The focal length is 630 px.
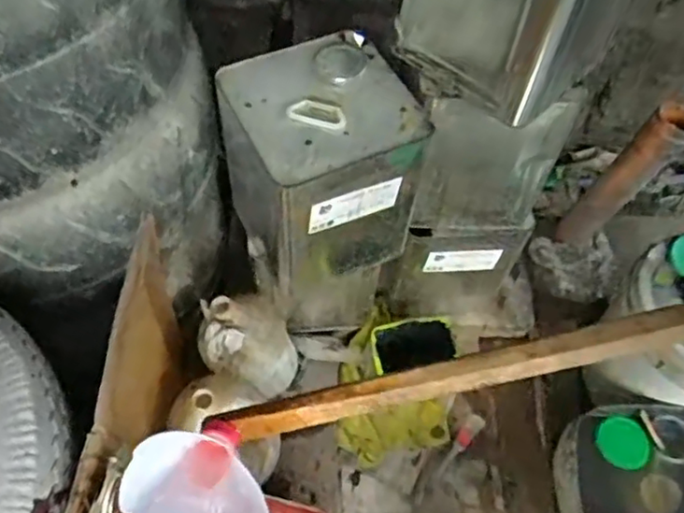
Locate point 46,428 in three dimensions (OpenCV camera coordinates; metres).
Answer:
(-0.327, 0.190, 0.689)

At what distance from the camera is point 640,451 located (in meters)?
1.200

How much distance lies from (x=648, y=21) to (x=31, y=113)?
59.98 inches

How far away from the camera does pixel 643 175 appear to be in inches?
55.13

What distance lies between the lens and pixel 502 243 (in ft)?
3.862

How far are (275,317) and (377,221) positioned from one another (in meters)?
0.279

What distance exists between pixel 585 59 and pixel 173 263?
767mm

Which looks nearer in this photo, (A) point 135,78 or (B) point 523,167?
(A) point 135,78

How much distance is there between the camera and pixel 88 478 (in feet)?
2.274

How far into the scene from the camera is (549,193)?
1747mm

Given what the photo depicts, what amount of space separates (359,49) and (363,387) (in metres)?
0.545

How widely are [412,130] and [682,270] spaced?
65.1 cm

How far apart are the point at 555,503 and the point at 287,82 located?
0.970m

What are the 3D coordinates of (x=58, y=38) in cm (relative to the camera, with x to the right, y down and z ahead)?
(-32.2, -24.7, 70.9)

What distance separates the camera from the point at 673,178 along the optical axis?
1862 mm

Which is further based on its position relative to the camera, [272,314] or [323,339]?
[323,339]

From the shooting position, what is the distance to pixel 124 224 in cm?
94.9

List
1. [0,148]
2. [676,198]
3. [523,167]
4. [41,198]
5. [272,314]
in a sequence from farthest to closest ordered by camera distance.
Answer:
[676,198]
[272,314]
[523,167]
[41,198]
[0,148]

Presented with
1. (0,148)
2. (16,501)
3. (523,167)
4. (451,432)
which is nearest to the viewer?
(16,501)

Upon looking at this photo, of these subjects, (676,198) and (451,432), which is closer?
(451,432)

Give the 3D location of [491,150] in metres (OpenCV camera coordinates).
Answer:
(0.234, -0.165, 0.989)

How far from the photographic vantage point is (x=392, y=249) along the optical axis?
1.095m

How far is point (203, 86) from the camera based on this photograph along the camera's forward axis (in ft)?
3.466
